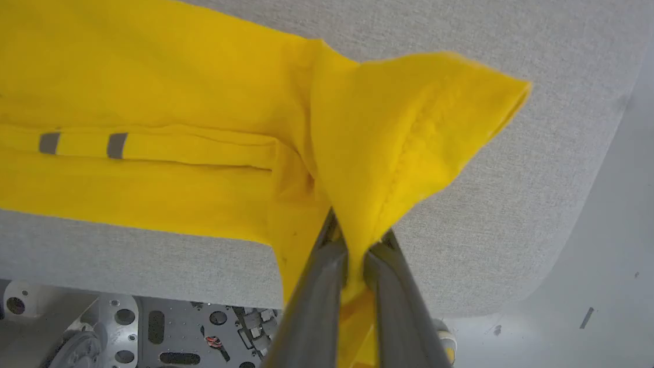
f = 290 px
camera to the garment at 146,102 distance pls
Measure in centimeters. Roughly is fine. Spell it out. Fifteen centimetres
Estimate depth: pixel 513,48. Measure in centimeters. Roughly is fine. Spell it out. Eighteen centimetres
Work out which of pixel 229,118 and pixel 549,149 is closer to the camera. Pixel 229,118
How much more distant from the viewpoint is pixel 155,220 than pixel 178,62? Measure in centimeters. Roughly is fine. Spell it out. Three centimetres
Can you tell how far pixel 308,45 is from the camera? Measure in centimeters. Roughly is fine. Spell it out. Fifteen centimetres
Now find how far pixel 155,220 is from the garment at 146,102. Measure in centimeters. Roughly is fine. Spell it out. Seven centimetres
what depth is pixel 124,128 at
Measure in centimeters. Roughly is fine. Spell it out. Fifteen centimetres
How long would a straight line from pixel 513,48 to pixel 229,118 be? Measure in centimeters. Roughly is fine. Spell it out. Nineteen centimetres
